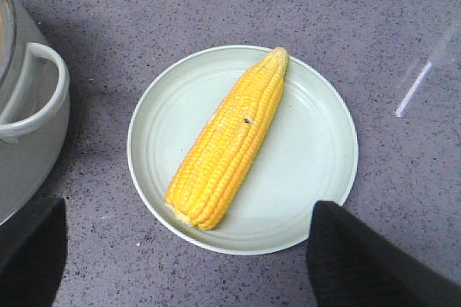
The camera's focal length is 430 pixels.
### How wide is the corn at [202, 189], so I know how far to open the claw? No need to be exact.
To fit around the corn at [202, 189], the fingers should spread 5cm.

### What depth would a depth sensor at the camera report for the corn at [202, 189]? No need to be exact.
The camera sees the corn at [202, 189] at a depth of 33cm.

